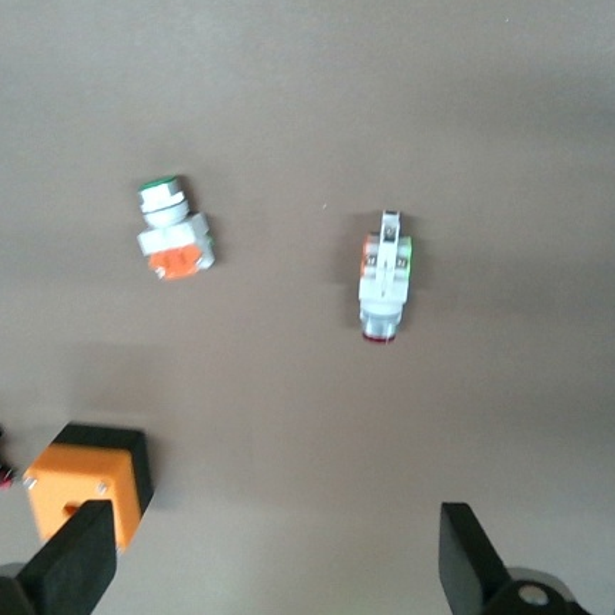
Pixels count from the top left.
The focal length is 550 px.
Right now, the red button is 20.8 cm from the gripper tips.
